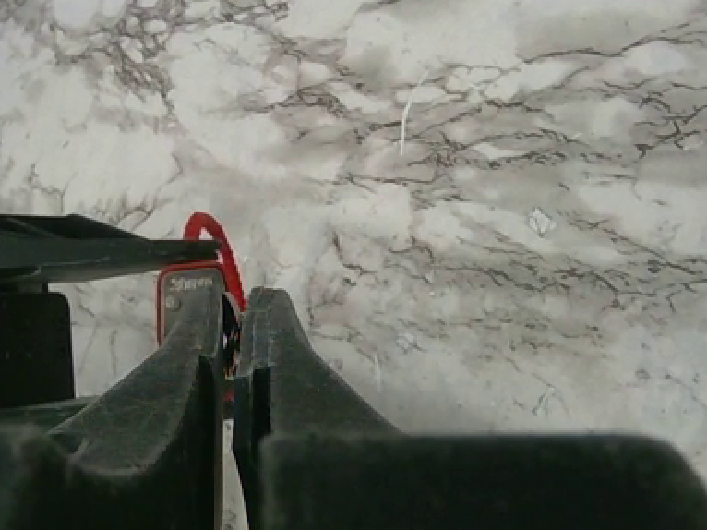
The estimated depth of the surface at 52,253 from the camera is 0.18 metres.
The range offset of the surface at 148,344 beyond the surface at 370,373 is 0.07 metres.
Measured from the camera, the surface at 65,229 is 0.23 metres away.
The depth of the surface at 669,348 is 0.24 metres.
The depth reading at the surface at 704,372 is 0.23 metres.
